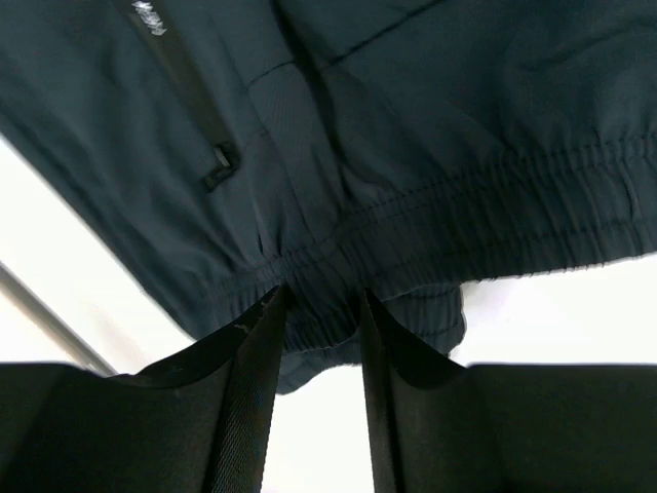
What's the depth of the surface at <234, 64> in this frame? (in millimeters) 145 millimeters, roughly.
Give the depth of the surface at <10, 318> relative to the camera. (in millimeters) The depth is 261 millimeters.
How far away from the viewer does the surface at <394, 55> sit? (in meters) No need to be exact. Its depth is about 0.14 meters.
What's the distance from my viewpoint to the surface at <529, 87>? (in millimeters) 129 millimeters.
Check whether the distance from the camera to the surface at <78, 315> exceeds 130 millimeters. Yes
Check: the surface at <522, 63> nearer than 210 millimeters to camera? Yes
